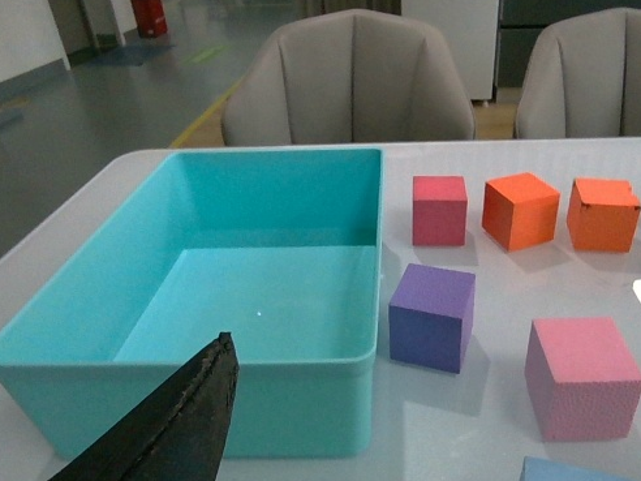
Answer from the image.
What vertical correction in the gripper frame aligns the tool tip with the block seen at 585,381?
Move 7.4 in down.
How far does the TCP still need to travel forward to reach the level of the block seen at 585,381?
6.3 in more.
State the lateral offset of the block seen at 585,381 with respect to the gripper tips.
Should be 4.7 in right.
